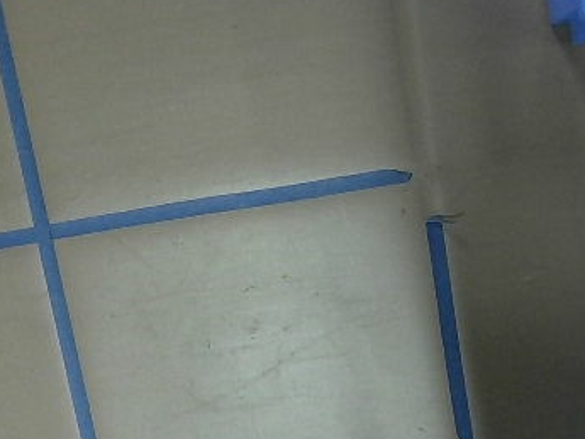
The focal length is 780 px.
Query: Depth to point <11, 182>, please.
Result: Somewhere near 51.4 cm.
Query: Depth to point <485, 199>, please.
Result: Somewhere near 46.7 cm.
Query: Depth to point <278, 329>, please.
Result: Somewhere near 49.7 cm.
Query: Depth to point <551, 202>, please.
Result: Somewhere near 46.1 cm.
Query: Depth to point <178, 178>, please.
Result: Somewhere near 49.7 cm.
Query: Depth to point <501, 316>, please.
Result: Somewhere near 47.3 cm.
